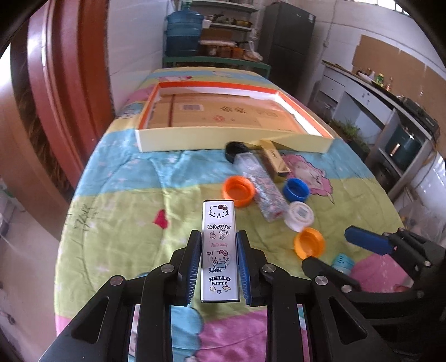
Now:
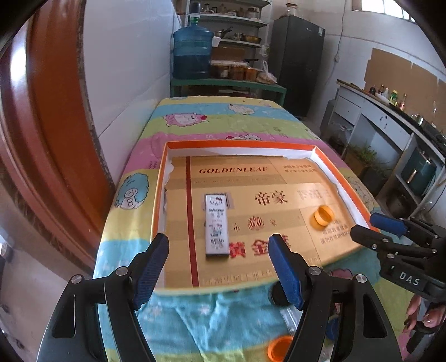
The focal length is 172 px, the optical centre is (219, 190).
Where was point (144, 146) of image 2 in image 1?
[140, 92]
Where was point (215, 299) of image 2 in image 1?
[182, 153]
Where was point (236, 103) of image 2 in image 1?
[218, 71]
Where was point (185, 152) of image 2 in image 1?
[172, 90]
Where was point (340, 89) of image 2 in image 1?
[325, 70]
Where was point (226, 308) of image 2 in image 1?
[189, 156]
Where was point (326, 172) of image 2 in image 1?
[286, 107]
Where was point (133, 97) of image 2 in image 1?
[133, 59]
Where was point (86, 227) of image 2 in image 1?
[90, 135]
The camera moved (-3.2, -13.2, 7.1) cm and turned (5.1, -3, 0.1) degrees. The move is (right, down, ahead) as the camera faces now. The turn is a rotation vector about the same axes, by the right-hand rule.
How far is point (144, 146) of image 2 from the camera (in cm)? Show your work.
Match in image 1: (140, 92)
Lens distortion: too large to triangulate
Estimated depth ~ 32.2 cm
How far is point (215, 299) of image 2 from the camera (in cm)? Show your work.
Match in image 1: (182, 153)
Lens distortion: too large to triangulate
Estimated depth ~ 14.0 cm
